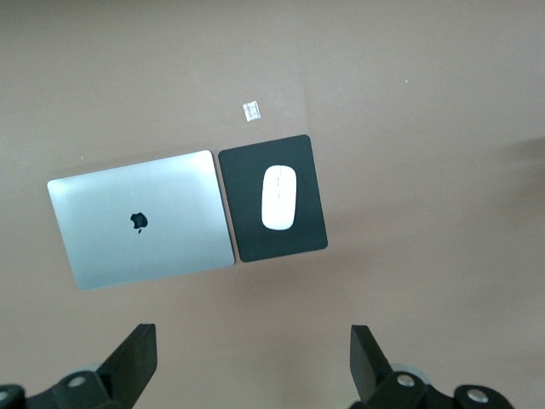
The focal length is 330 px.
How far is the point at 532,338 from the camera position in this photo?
618 mm

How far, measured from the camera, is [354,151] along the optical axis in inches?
22.43

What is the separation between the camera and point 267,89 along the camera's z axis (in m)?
0.556

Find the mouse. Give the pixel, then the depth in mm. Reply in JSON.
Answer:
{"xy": [279, 196], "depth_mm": 584}

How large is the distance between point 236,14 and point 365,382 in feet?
1.880

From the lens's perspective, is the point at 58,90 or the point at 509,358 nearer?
the point at 58,90

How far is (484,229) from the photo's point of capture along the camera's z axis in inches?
23.08

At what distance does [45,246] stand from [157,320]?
25.1 cm

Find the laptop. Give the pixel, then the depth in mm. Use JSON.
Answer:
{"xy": [141, 219], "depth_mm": 595}

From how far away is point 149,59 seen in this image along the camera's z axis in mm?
553

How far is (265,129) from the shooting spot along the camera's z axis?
1.862 ft

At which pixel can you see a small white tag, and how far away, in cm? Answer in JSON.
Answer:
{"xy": [251, 111], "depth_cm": 56.3}

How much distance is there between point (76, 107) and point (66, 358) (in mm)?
486

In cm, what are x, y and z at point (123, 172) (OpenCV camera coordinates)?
(-26.9, -6.3, 58.2)

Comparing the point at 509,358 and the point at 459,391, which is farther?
the point at 509,358

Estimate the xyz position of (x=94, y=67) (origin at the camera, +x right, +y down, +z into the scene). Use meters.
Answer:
(-0.307, -0.239, 0.557)

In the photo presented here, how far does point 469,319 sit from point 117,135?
72.7 centimetres

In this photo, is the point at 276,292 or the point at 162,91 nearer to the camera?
the point at 162,91

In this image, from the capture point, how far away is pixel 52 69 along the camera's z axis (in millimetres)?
560

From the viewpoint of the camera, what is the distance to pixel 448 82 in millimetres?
546
